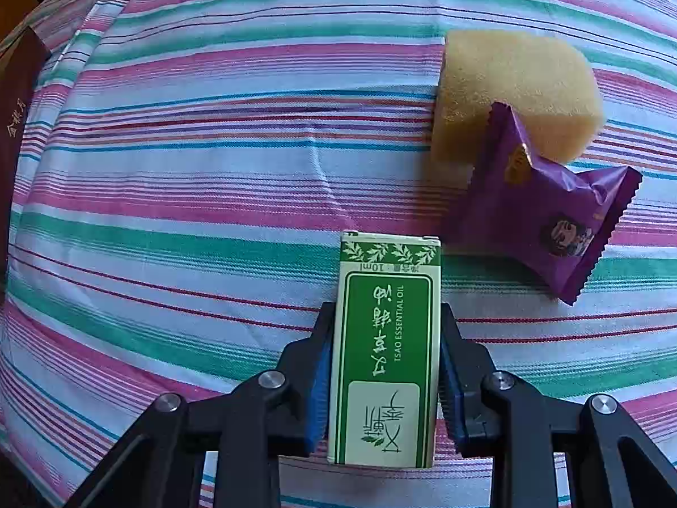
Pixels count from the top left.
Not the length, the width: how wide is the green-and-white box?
0.029 metres
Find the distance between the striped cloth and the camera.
0.162 metres
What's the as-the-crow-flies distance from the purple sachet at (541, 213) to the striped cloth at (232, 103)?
0.154 metres
